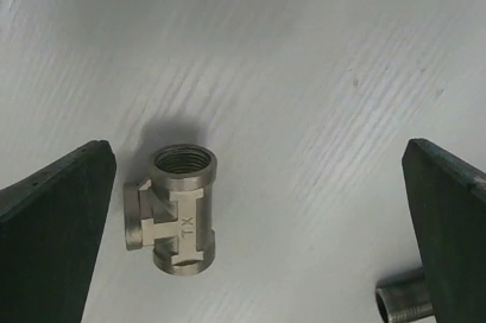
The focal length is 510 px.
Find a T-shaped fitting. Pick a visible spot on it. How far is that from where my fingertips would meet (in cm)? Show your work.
Where the fingertips would meet: pixel (258, 151), depth ≈ 14.9 cm
T-shaped fitting: pixel (178, 208), depth ≈ 19.0 cm
Ahead = object depth − fingertip depth = 19.0 − 14.9 = 4.1 cm
Right of the fingertips ≈ -3.0 cm
Down from the fingertips ≈ 2.6 cm
Straight-line distance = √(ahead² + right² + down²) = √(4.1² + (-3.0)² + 2.6²) = 5.7 cm
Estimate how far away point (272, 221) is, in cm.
23.6
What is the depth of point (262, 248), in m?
0.240
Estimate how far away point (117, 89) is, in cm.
19.2
